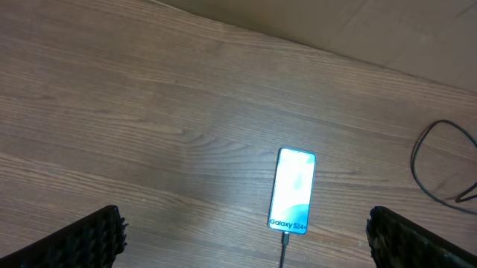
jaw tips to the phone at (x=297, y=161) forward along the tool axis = 0.343 m.
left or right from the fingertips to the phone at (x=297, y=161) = Right.
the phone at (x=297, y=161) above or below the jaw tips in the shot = Above.
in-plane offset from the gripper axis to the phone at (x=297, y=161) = Right 0.116 m, down 0.189 m.
